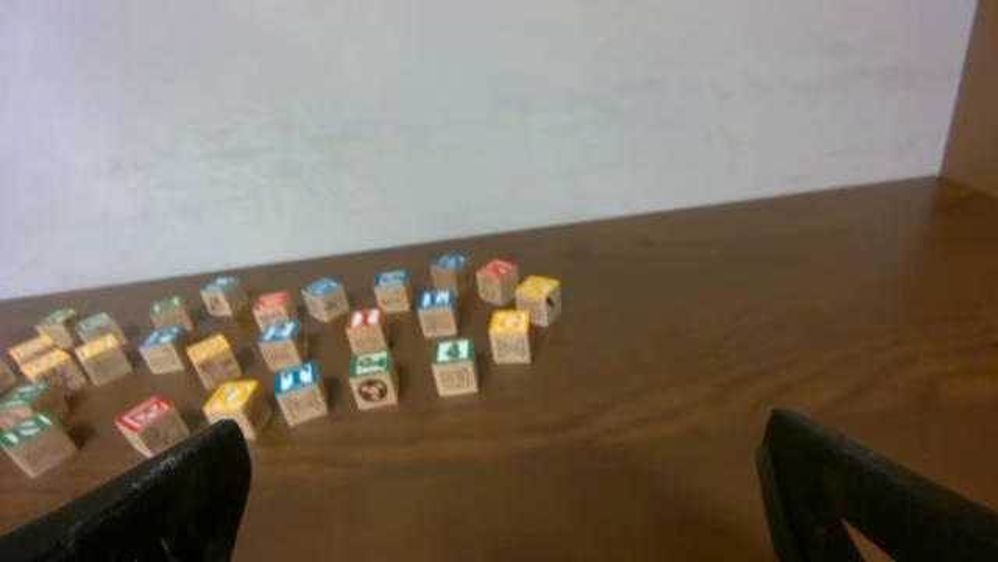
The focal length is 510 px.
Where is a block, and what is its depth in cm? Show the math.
Pixel: (300, 389)
Endpoints: (292, 366), (309, 420)
Apparent span = sqrt((309 - 292)**2 + (420 - 366)**2) = 57 px
Real span ~ 4.2 cm
Distance from the camera = focal length * real span / apparent span = 510 * 4.2 / 57 = 37.6 cm
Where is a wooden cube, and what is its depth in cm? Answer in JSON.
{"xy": [150, 423], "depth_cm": 34.8}
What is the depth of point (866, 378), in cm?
34.0
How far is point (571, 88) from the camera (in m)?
0.556
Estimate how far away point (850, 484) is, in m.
0.070
